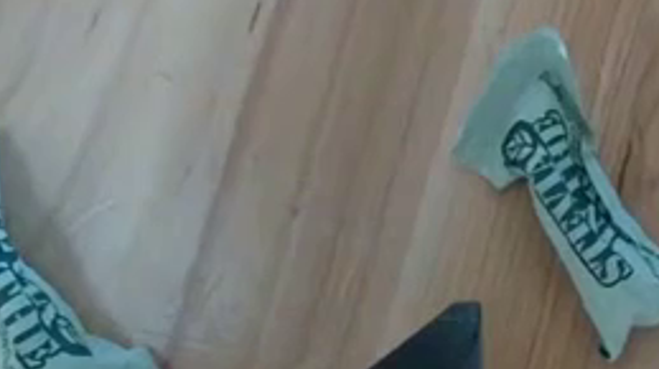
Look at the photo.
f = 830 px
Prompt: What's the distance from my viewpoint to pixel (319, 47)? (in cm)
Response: Roughly 14.9 centimetres.

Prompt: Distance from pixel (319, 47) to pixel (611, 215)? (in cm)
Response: Roughly 5.9 centimetres.

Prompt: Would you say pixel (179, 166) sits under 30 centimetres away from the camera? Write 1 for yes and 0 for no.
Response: 1

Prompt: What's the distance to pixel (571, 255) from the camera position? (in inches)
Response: Roughly 5.2 inches.

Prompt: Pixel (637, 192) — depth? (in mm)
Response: Roughly 142 millimetres.

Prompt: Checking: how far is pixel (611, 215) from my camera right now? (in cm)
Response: Roughly 13.3 centimetres.

